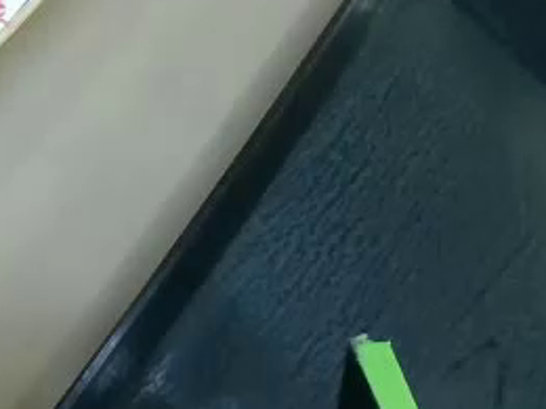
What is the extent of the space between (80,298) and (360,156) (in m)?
0.11

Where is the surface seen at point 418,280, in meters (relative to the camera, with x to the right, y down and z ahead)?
(0.055, 0.028, 0.280)

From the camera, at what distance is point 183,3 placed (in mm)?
266

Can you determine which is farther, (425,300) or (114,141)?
(425,300)

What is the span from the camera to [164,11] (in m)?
0.26

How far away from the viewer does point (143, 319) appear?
0.763 feet

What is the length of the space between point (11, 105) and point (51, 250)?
0.167ft

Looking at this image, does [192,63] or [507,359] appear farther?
[507,359]

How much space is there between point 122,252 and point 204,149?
4.6 cm

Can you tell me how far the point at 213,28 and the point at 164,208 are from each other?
68 mm

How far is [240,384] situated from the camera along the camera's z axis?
0.832 feet

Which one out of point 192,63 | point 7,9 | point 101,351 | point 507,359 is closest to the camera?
point 101,351

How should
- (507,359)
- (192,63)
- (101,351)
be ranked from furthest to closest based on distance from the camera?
(507,359) → (192,63) → (101,351)

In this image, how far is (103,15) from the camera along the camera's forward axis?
256 millimetres

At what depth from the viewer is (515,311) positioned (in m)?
0.29

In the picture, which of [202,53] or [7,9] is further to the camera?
[202,53]

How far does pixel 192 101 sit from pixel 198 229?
54 millimetres

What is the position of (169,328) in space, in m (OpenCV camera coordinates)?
(-0.033, 0.041, 0.247)

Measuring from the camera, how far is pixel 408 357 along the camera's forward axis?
10.85 inches

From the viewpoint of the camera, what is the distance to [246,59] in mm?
272

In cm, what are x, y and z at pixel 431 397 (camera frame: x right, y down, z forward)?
(6.1, 7.2, 27.8)

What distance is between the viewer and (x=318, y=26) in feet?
0.93

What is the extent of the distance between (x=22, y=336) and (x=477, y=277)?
0.556ft
